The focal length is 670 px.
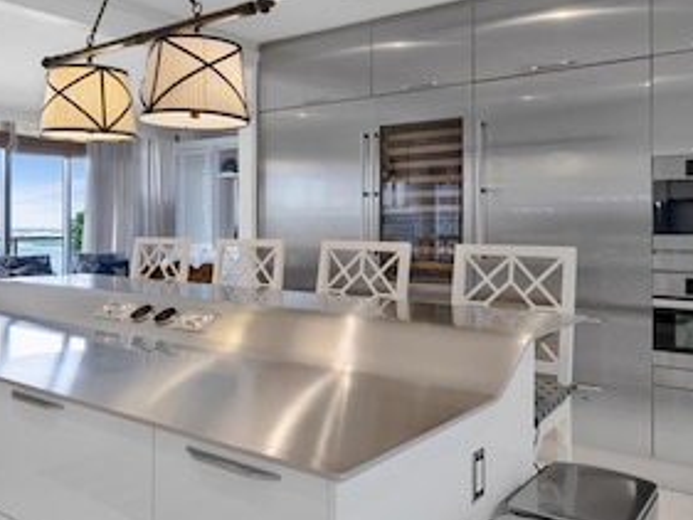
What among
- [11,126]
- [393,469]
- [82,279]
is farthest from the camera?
[11,126]

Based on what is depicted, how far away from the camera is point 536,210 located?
3799mm

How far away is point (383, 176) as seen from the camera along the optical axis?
14.4 ft

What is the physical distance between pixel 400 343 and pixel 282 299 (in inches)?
27.0

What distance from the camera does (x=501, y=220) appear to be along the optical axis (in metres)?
3.92

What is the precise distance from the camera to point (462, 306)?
92.8 inches

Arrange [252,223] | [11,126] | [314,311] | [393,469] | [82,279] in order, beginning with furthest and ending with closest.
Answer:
[11,126]
[252,223]
[82,279]
[314,311]
[393,469]

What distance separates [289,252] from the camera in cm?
482

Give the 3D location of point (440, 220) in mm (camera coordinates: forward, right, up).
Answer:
(4176, 552, 246)

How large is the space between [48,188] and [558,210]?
6.75 meters

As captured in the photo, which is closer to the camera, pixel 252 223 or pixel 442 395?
pixel 442 395

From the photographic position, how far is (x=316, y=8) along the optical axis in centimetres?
410

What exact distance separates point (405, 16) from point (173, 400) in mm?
3390

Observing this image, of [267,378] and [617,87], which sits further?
[617,87]

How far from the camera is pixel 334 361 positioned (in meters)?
1.90

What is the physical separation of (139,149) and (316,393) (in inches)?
277

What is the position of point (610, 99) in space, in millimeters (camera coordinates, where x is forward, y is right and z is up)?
(3549, 1325, 823)

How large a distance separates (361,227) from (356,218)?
0.26 feet

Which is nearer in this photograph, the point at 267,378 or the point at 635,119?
the point at 267,378

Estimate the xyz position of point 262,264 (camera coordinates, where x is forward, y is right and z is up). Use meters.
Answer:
(3.66, -0.47, -0.02)

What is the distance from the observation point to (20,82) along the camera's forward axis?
6.14 m

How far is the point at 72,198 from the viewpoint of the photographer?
8458mm

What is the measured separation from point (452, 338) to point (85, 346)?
45.4 inches
